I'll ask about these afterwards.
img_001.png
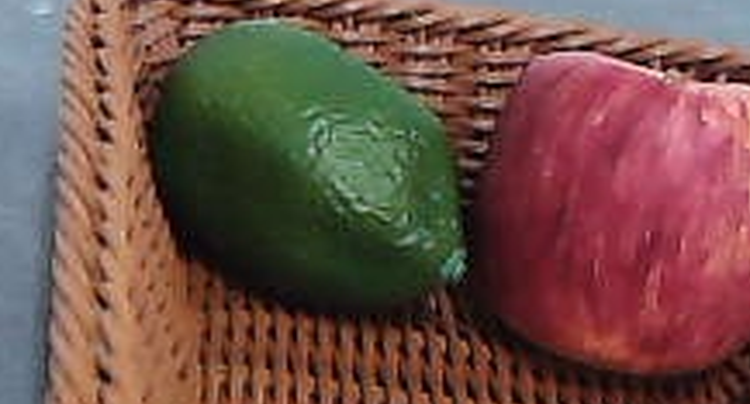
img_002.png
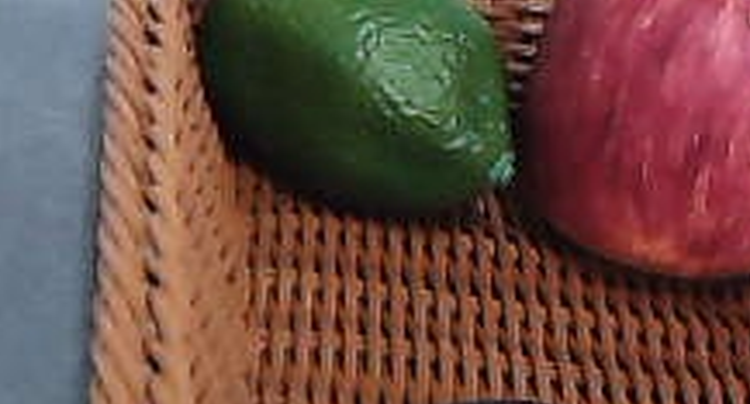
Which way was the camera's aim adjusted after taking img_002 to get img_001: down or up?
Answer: up
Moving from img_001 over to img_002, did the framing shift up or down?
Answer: down
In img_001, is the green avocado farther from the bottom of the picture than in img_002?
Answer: no
